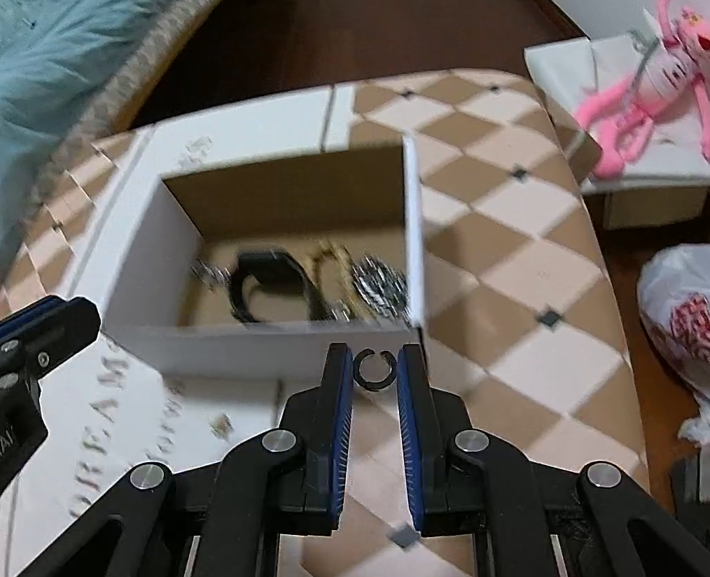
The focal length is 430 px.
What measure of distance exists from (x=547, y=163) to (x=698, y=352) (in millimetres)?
407

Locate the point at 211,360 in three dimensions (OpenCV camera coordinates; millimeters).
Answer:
(-80, 41, 231)

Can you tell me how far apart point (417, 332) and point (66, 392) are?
28.0 centimetres

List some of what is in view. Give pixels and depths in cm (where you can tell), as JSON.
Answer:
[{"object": "table", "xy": [517, 261], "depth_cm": 26.1}, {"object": "plastic bag", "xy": [706, 317], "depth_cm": 43.5}, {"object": "black bracelet", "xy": [267, 278]}, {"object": "pink plush toy", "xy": [664, 79], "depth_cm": 55.1}]

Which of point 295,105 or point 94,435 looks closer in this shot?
point 94,435

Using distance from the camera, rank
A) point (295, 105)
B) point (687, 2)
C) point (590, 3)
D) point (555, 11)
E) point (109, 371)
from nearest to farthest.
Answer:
1. point (109, 371)
2. point (295, 105)
3. point (687, 2)
4. point (590, 3)
5. point (555, 11)

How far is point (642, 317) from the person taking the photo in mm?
597

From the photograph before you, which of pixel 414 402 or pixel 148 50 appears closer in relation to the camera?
pixel 414 402

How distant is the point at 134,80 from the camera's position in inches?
26.07

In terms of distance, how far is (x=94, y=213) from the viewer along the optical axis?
39.0 cm

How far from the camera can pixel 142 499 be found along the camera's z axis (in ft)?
0.20

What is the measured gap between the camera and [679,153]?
0.57 metres

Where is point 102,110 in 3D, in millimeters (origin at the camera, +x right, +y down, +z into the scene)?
(-429, -285, 590)

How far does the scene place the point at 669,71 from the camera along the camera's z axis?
0.54 m

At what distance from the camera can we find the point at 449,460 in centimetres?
7.5

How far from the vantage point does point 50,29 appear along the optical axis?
1.968ft

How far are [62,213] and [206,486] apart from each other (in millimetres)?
472

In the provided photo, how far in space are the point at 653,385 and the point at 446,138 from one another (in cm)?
55.6
